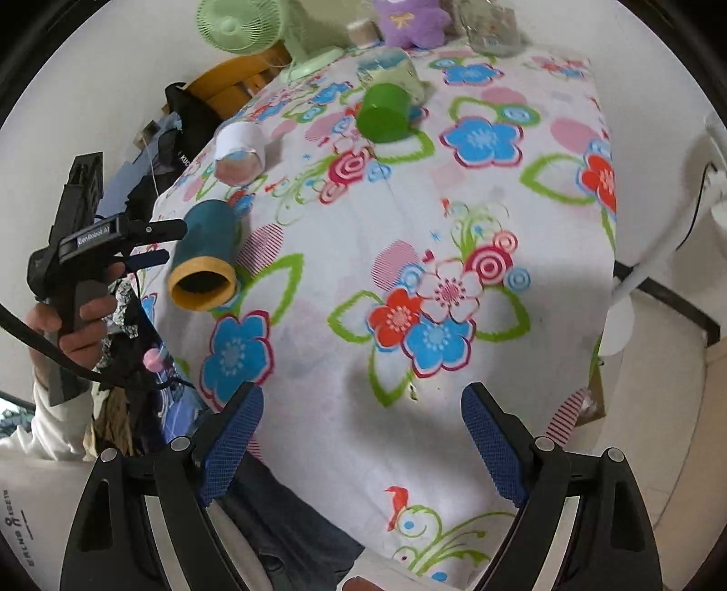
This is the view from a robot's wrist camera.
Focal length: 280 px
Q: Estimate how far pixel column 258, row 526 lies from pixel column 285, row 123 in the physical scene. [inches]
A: 23.6
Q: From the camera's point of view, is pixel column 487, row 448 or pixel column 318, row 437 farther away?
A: pixel column 318, row 437
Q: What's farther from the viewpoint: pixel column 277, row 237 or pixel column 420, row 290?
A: pixel column 277, row 237
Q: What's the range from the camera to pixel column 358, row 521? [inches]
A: 5.4
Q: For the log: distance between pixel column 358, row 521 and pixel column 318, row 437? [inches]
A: 2.4
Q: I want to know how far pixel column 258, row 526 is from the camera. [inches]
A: 11.3
